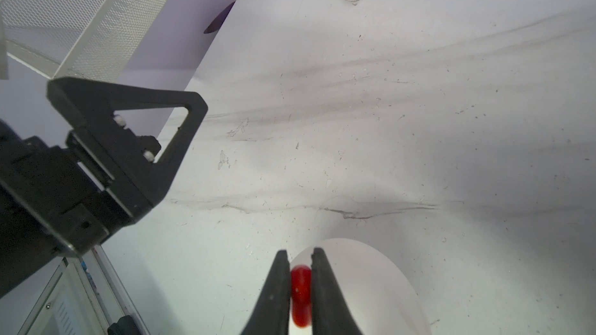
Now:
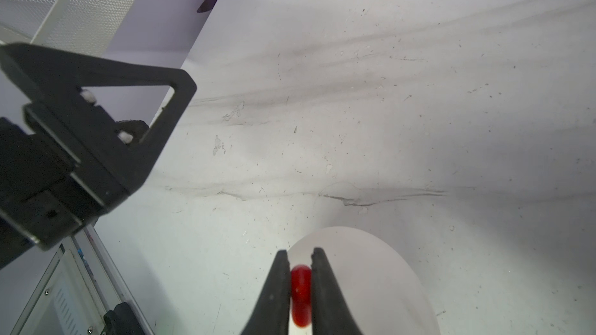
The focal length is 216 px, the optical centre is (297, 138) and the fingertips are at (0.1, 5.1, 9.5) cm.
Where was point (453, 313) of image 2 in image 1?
[446, 321]
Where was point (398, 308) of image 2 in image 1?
[393, 313]
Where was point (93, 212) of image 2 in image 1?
[119, 224]
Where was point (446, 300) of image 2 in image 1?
[440, 309]
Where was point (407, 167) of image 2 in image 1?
[402, 182]
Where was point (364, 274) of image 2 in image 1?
[362, 282]
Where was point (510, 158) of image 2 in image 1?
[494, 175]
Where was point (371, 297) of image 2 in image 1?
[368, 303]
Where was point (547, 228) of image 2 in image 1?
[530, 239]
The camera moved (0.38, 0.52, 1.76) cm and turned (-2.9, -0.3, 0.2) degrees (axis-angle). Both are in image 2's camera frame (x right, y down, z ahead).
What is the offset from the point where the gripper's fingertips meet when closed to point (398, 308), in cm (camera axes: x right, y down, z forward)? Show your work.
In image 1: (393, 313)
Lens distortion: small, but non-square pixels can throw off triangulation
Depth by eye ~ 11.5 cm
Right of the camera ~ 5.4 cm
Down from the camera ~ 8.5 cm
From the fingertips = (right, down, depth) - fingertips = (5.4, 8.5, 11.5) - (0.1, 5.1, 9.5) = (5.3, 3.4, 2.0) cm
If I closed now, would that point be between the fingertips? no
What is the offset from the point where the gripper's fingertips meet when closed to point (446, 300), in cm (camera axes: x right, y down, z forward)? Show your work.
In image 1: (440, 309)
Lens distortion: small
Corrected for the turn = (440, 309) rotated by (2.9, 0.3, -0.2) degrees = (437, 292)
Disparity in x = 437 - 446 = -9 px, too small to triangulate
Depth by eye ~ 18.3 cm
Right of the camera ~ 12.6 cm
Down from the camera ~ 12.9 cm
From the fingertips = (right, down, depth) - fingertips = (12.6, 12.9, 18.3) - (0.1, 5.1, 9.5) = (12.5, 7.8, 8.8) cm
If I closed now, would that point be between the fingertips? no
